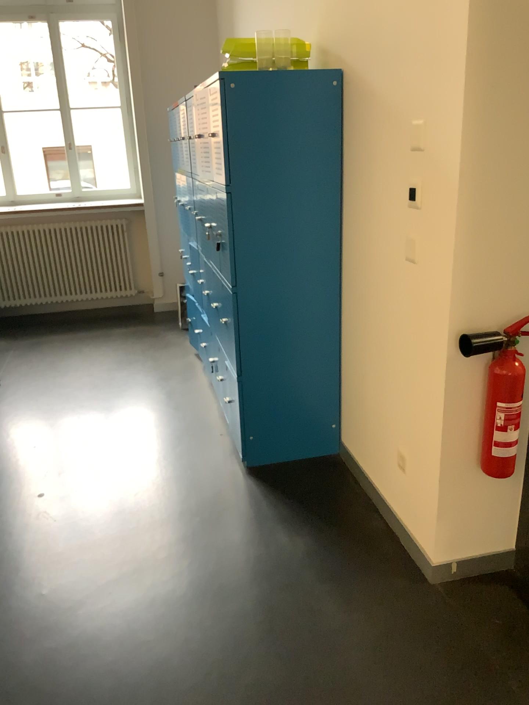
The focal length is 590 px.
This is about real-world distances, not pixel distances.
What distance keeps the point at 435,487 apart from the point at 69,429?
215 centimetres

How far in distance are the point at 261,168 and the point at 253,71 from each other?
37 centimetres

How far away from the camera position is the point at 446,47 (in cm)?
159

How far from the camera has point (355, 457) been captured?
275cm

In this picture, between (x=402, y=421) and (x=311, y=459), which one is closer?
(x=402, y=421)

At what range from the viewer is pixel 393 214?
2062 mm

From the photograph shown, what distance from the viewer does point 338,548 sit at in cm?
226

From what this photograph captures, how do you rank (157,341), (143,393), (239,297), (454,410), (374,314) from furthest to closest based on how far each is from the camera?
(157,341) → (143,393) → (239,297) → (374,314) → (454,410)

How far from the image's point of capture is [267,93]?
91.7 inches

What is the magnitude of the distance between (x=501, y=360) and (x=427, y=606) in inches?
33.6

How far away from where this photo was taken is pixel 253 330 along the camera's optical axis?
263cm

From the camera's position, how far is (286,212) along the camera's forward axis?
2502mm

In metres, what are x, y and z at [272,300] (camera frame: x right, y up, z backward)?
(0.04, 0.20, -2.61)

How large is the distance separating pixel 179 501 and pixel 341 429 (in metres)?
0.84

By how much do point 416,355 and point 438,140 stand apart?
683 millimetres

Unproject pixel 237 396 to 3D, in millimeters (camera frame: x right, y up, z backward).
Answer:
(-122, -240, -2740)

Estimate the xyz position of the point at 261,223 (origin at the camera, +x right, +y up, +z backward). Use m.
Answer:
(-0.01, 0.51, -2.49)

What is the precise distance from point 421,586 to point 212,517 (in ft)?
2.90

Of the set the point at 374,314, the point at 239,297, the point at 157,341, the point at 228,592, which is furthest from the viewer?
the point at 157,341

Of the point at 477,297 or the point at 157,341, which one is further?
the point at 157,341

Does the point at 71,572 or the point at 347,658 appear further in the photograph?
the point at 71,572

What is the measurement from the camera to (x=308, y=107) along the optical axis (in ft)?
7.81

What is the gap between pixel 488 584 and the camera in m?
2.07
